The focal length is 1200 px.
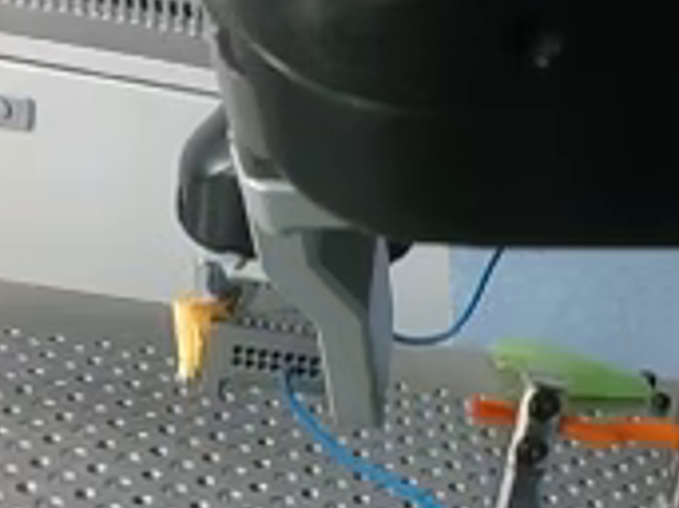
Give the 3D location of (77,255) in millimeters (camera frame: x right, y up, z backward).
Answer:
(-224, -3, -1094)

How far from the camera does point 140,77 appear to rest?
105.4cm

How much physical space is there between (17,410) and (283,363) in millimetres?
167

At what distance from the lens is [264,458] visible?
1.630ft

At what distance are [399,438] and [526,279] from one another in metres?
0.246

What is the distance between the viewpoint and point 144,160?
1077 mm

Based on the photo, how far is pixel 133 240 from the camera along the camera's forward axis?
1.091 meters

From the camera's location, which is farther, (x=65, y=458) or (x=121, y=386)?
(x=121, y=386)

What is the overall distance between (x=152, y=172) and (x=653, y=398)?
58.2 cm

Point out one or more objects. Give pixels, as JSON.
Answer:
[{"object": "orange clip", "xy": [589, 430]}, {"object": "blue cable", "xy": [379, 474]}]

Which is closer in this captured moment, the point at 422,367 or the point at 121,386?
the point at 121,386

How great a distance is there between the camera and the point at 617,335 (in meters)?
0.706

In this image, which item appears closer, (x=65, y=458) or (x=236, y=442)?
(x=65, y=458)

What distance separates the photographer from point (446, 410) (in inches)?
22.45

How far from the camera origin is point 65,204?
108.4 cm

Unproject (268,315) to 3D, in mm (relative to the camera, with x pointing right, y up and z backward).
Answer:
(-23, -20, -392)

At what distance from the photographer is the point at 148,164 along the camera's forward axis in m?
1.078

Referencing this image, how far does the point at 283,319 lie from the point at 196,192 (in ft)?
0.168
